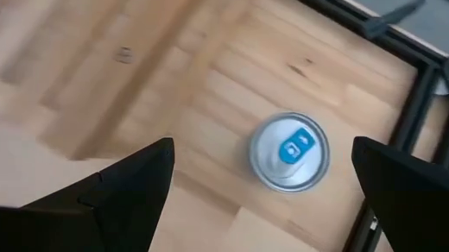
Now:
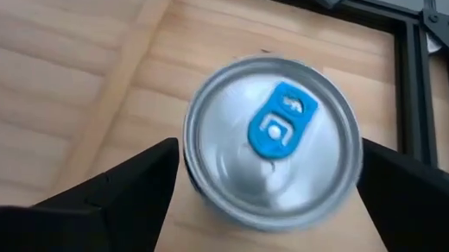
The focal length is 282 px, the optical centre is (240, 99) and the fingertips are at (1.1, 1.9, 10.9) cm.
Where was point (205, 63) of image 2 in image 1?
[259, 58]
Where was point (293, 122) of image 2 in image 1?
[301, 148]
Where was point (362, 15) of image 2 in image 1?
[395, 49]
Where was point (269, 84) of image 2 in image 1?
[296, 126]
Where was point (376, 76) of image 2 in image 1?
[389, 100]
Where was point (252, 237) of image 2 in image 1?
[268, 189]
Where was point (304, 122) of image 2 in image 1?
[306, 149]
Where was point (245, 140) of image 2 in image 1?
[277, 151]
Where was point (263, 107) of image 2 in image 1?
[289, 138]
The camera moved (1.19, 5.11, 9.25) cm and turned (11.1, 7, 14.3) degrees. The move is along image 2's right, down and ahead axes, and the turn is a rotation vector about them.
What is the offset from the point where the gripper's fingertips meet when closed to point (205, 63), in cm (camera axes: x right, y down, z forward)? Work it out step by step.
In image 1: (259, 58)
Lens distortion: small
With the camera's turn undone = (259, 58) rotated by (-11.1, -7, -14.3) degrees = (221, 113)
Disparity in y = 113 - 63 = 50 px
Pixels from centre = 113 - 99 = 14 px
Depth = (focal length × move down - pixels from centre × move ahead) / disparity = (282 × 5.11 - 14 × 9.25) / 50 = (1441.02 - 129.5) / 50 = 1311.52 / 50 = 26.2 cm
Right of the camera = (x - centre x) × depth / focal length = (205 - 240) × 26.2 / 282 = -3.3 cm
Down from the camera = (y - centre y) × depth / focal length = (63 - 99) × 26.2 / 282 = -3.3 cm
From the fingertips = (right, down, depth) - fingertips = (-3.3, -3.3, 26.2) - (1.1, 1.9, 10.9) = (-4.4, -5.2, 15.3) cm
Would closing now pinch that exact spot? no
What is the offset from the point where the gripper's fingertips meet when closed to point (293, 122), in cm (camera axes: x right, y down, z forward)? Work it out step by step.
In image 1: (301, 148)
Lens distortion: small
With the camera's turn undone = (301, 148) rotated by (-11.1, -7, -14.3) degrees = (285, 192)
Disparity in y = 192 - 122 = 70 px
Pixels from centre = 192 - 99 = 93 px
Depth = (focal length × move down - pixels from centre × move ahead) / disparity = (282 × 5.11 - 93 × 9.25) / 70 = (1441.02 - 860.25) / 70 = 580.77 / 70 = 8.3 cm
Right of the camera = (x - centre x) × depth / focal length = (293 - 240) × 8.3 / 282 = 1.6 cm
Down from the camera = (y - centre y) × depth / focal length = (122 - 99) × 8.3 / 282 = 0.7 cm
From the fingertips = (right, down, depth) - fingertips = (1.6, 0.7, 8.3) - (1.1, 1.9, 10.9) = (0.5, -1.2, -2.6) cm
Would closing now pinch that exact spot? no
